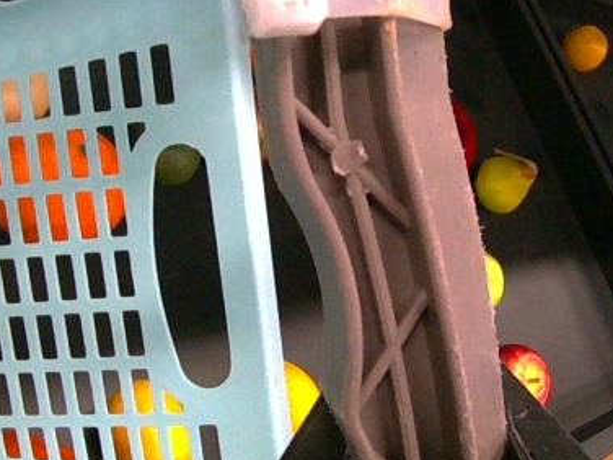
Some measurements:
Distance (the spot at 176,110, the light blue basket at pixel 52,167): 69 millimeters
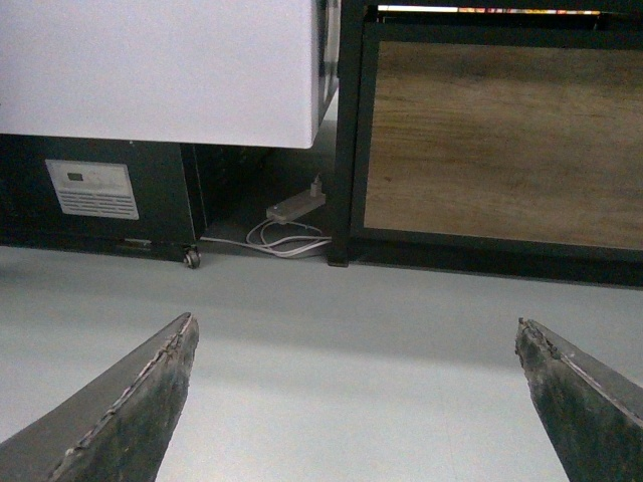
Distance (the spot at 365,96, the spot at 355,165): 149 millimeters
